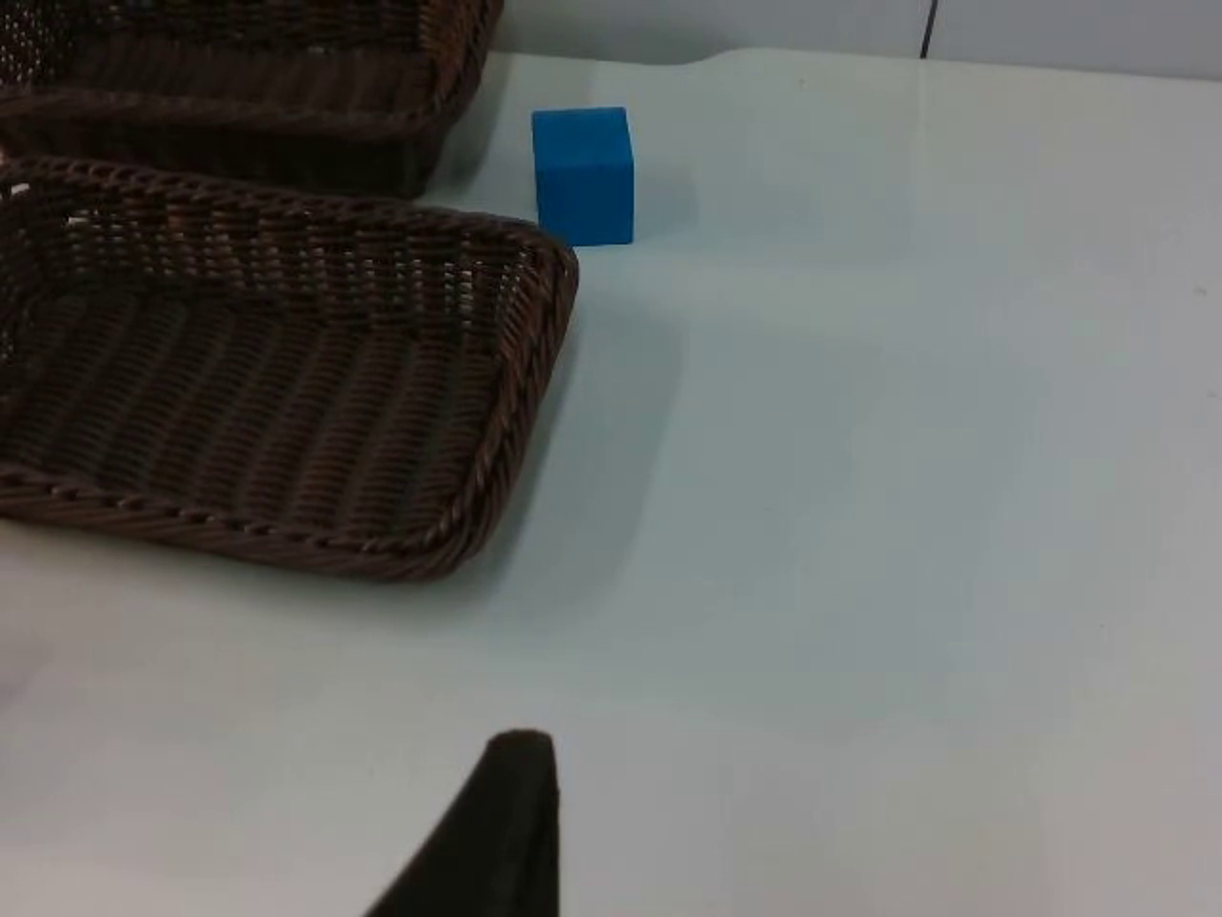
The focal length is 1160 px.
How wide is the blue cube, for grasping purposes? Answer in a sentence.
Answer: I'd put it at 4.9 centimeters.
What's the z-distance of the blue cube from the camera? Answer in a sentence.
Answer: The blue cube sits about 57.1 centimeters away.
